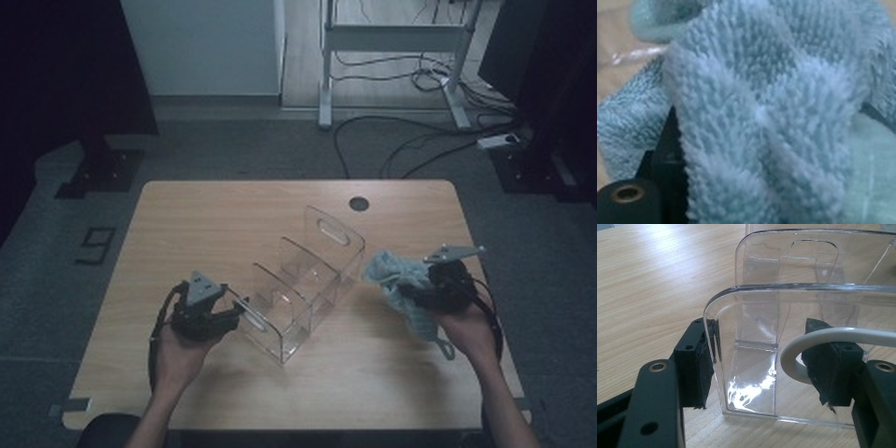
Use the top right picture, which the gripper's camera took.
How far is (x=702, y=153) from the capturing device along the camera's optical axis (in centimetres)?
7.6

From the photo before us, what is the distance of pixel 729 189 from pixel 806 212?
1.4 centimetres

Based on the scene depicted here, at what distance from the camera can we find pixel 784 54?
0.081 metres

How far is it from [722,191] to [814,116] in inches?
0.87

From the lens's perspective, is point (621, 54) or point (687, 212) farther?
point (621, 54)

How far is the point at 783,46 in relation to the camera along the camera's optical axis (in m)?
0.081

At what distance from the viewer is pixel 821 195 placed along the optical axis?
0.069 m

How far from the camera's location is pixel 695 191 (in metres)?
0.075

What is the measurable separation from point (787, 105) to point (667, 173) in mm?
27

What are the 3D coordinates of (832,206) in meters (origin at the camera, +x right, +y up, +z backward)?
(0.015, -0.016, -0.069)

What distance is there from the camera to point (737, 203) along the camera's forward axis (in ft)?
0.241

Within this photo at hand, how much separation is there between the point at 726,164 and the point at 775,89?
0.018 meters

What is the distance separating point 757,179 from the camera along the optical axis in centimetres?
7.5

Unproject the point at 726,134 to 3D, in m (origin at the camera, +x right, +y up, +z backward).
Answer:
(-0.004, -0.004, -0.076)

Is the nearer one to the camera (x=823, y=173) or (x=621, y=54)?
(x=823, y=173)

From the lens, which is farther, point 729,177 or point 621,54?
point 621,54

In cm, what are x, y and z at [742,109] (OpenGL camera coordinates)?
(-0.1, 0.1, -7.8)

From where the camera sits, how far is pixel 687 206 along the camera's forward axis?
0.250 ft

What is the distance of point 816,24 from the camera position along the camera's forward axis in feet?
0.269
